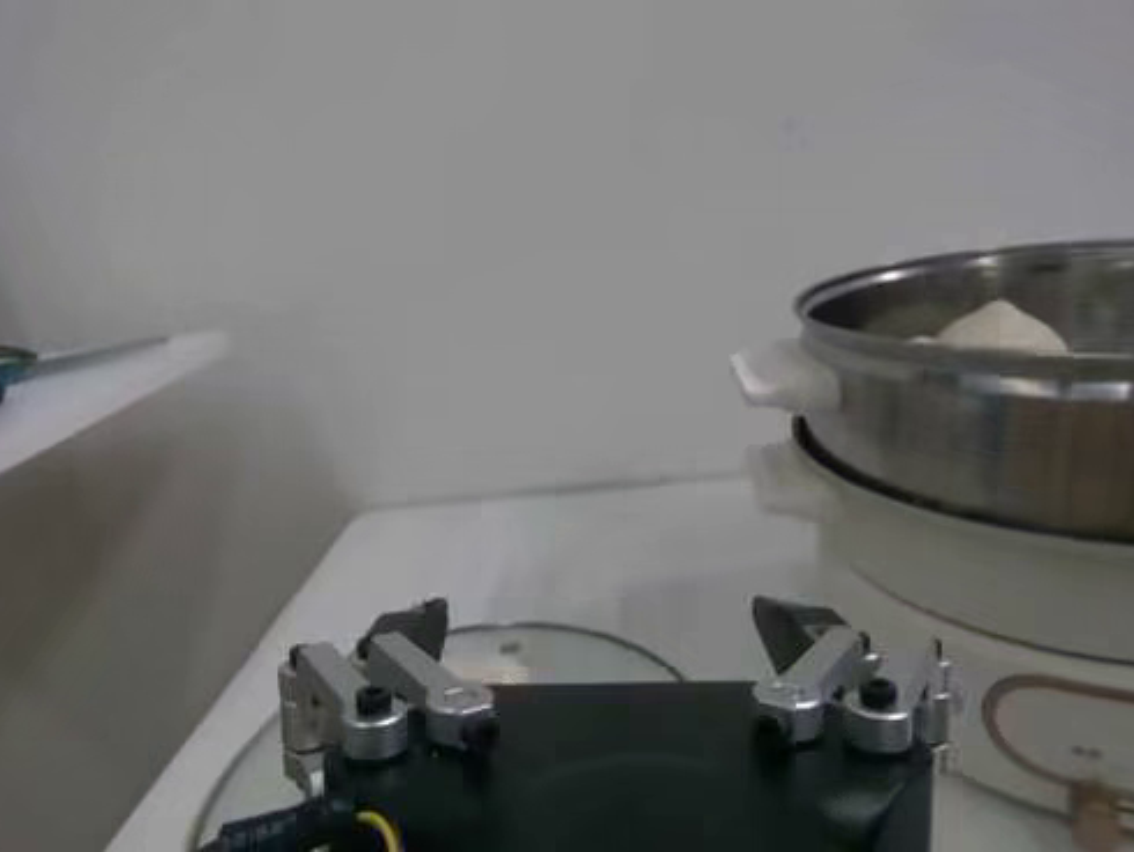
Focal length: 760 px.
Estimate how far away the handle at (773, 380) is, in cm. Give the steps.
Physical size ~ 4.2 cm
Edges: (742, 386), (829, 370)
Size in pixels = sqrt((829 - 742)**2 + (386 - 370)**2) = 88 px
Depth = focal length * physical size / size in pixels = 760 * 4.2 / 88 = 36.3 cm
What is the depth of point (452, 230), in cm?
69.1
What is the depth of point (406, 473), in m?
0.77
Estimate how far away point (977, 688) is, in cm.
33.5
